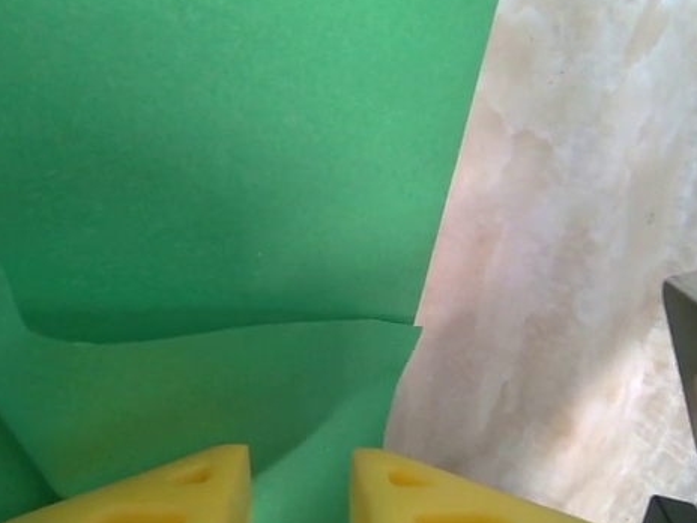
direct distance the surface at (260, 245)–the surface at (401, 247)	0.034 m
the surface at (517, 435) depth (from camera)	0.171 m
sensor-to-surface at (254, 181) distance	0.083 m
range to the surface at (401, 247)	0.112 m
the surface at (260, 245) depth (from camera)	0.087 m
depth reading for the surface at (257, 508)	0.099 m
